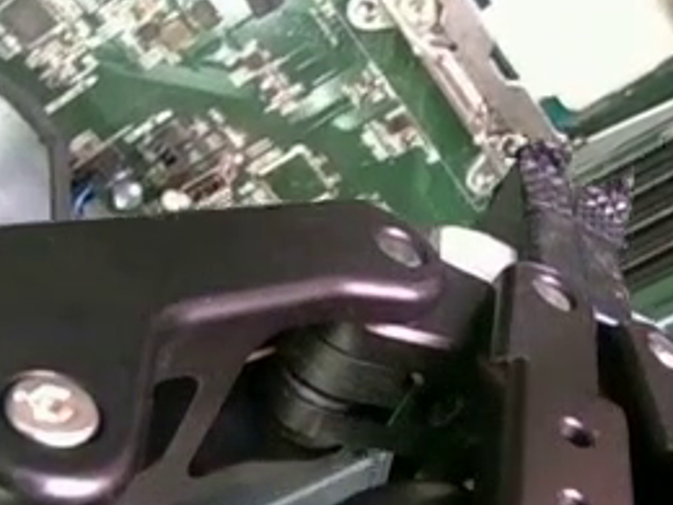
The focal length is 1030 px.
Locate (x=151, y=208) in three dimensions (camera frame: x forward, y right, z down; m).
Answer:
(0.302, -0.052, -0.012)

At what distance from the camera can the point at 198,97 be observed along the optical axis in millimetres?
281

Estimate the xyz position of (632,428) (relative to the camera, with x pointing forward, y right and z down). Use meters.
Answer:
(0.108, 0.032, 0.019)

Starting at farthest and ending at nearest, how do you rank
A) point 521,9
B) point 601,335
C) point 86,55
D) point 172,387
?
point 86,55 → point 521,9 → point 601,335 → point 172,387

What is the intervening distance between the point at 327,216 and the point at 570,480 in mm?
41

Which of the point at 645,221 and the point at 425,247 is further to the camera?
the point at 645,221

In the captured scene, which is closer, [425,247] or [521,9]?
[425,247]

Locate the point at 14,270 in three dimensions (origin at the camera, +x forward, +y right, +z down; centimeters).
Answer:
(8.4, -2.5, 0.2)

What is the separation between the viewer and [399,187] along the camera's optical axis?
287 mm

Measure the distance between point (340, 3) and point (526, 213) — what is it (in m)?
0.133

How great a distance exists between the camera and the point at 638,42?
0.249 m

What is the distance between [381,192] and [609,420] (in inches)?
7.74

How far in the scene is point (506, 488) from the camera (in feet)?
0.263

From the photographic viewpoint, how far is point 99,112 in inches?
11.30

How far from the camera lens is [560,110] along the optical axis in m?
0.264

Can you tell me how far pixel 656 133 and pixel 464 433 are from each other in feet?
0.613

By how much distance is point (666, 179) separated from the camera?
0.274 meters

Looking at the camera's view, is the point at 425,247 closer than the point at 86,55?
Yes

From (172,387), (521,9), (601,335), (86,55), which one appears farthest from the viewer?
(86,55)

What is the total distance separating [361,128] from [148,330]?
20.0 cm

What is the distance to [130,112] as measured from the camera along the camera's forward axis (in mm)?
286

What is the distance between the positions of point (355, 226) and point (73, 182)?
20.0cm

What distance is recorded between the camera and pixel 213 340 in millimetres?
93
